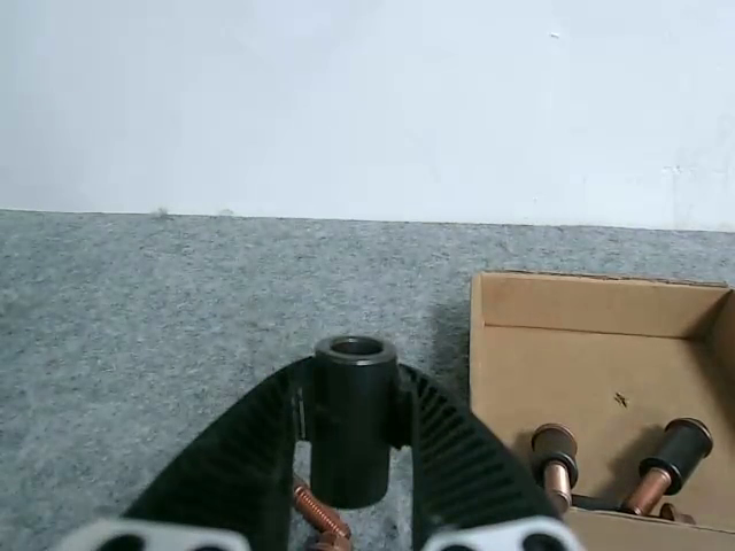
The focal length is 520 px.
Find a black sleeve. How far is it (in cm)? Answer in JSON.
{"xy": [353, 441], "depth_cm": 11.9}
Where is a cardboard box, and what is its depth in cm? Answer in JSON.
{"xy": [597, 311], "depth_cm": 31.8}
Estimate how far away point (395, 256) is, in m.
0.41
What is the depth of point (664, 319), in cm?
31.5
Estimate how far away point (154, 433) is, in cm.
26.5
